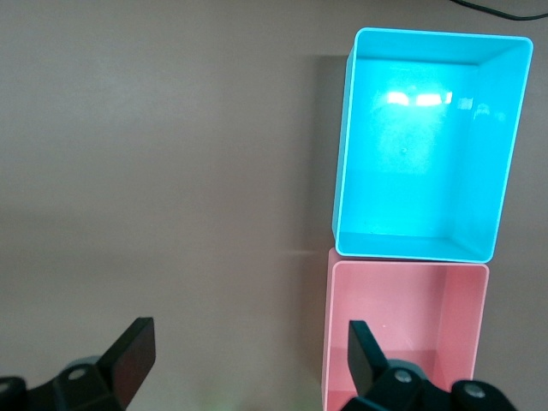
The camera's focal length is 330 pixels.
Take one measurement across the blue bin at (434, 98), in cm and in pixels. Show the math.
Real size ≈ 32.5 cm
Edges: (421, 259), (441, 33)
Size in the image = √((441 - 421)² + (259 - 33)²) = 227 px
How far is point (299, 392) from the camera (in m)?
0.658
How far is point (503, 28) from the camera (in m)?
0.533
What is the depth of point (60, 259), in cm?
60.8
